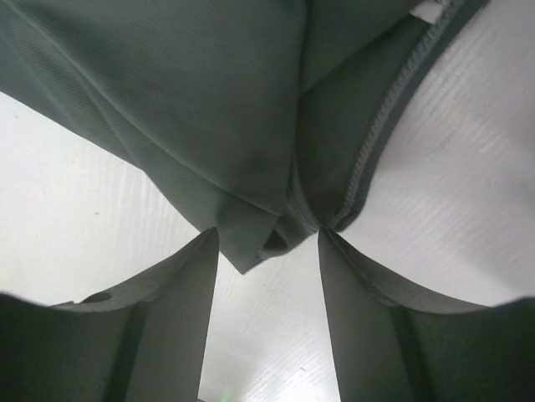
Query: Right or left: which way to slide the gripper toward the small white label?
A. left B. right
Result: B.
Query: Moving forward 8cm along where it's aimed, does the hand stay short of the small white label?
A. No B. Yes
Result: A.
